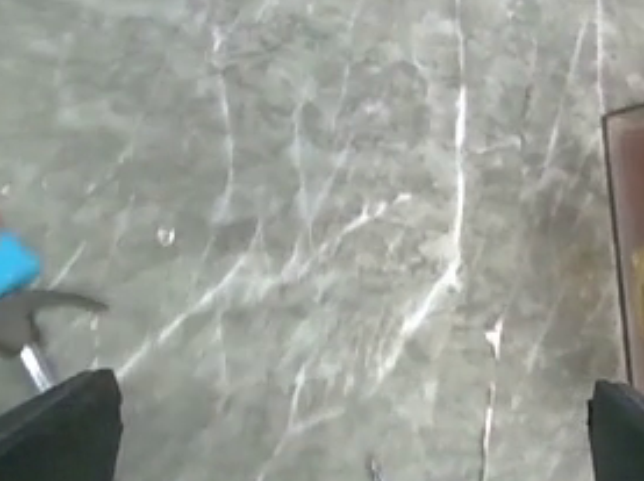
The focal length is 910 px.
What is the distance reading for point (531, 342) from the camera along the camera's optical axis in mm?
470

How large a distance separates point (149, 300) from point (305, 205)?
8.3 centimetres

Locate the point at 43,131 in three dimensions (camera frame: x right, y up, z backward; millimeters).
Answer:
(-107, 42, -364)

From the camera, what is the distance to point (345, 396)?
416 mm

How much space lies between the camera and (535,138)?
18.95 inches

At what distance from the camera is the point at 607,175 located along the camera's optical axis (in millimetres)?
503

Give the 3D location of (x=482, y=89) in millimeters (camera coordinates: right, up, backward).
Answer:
(83, 77, -467)

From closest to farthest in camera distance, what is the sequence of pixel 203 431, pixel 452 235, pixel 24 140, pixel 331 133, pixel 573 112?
pixel 24 140
pixel 203 431
pixel 331 133
pixel 452 235
pixel 573 112

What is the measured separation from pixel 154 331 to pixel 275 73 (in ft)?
0.414

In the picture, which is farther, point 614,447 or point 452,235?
point 452,235

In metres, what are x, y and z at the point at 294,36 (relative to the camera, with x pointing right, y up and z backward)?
(-0.012, 0.092, -0.418)

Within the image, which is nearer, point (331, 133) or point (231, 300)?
point (231, 300)

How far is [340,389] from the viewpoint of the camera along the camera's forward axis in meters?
0.415

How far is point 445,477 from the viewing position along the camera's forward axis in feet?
1.437

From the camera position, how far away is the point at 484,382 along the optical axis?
1.489ft

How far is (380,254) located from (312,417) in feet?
0.271

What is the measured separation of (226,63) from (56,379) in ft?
0.495

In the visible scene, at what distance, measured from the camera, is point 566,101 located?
493 millimetres

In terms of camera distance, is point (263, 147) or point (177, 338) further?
point (263, 147)

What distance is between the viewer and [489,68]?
0.469 meters

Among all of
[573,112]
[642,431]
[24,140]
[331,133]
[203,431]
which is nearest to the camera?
[642,431]

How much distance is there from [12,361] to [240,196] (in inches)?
4.54

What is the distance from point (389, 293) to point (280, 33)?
0.129 metres
